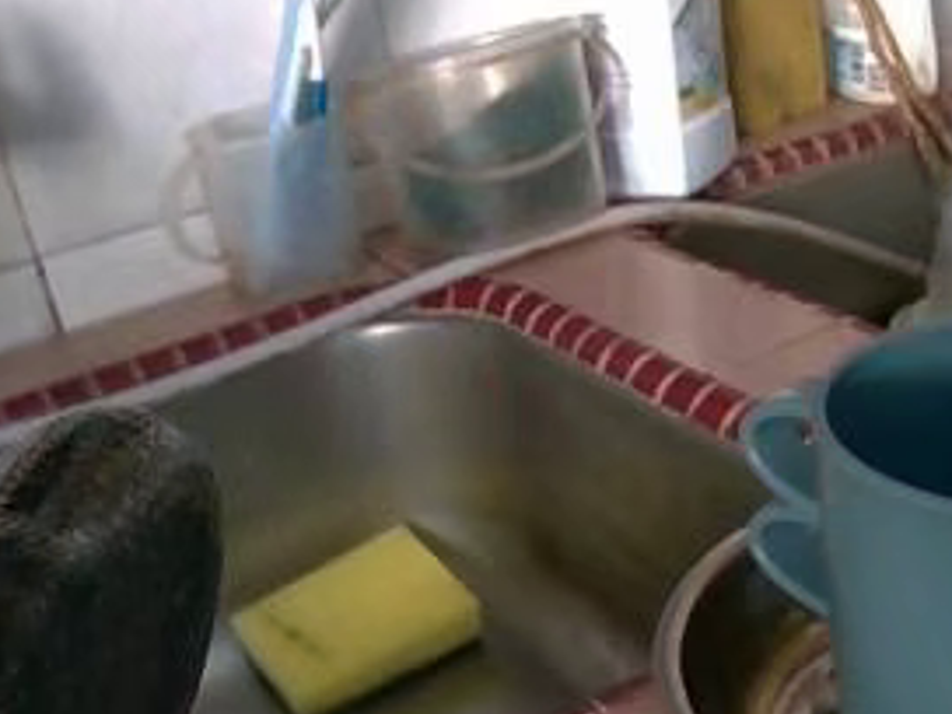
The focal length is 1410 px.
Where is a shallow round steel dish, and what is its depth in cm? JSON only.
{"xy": [747, 677], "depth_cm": 32.2}
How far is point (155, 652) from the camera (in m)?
0.09
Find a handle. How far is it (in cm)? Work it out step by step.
Pixel: (785, 537)
Opposite edges: (778, 505), (792, 599)
Size in pixels = √((792 − 778)² + (599 − 505)²) = 95 px
Real size ≈ 2.1 cm
Depth = focal length × real size / size in pixels = 1410 × 2.1 / 95 = 31.2 cm
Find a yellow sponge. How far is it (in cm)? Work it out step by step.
Pixel: (383, 614)
Opposite edges: (263, 676), (451, 574)
Size in pixels = √((451 − 263)² + (676 − 574)²) = 214 px
Real size ≈ 9.4 cm
Depth = focal length × real size / size in pixels = 1410 × 9.4 / 214 = 61.9 cm
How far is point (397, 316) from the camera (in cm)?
62.8
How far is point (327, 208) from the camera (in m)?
0.63
